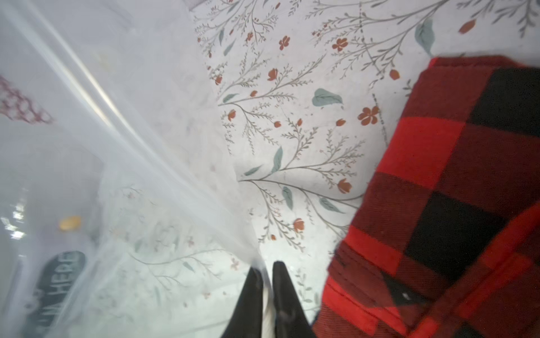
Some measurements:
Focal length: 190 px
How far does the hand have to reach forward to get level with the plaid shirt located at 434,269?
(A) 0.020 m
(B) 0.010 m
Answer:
B
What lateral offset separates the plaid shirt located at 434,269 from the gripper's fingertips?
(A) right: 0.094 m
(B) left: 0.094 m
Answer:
A
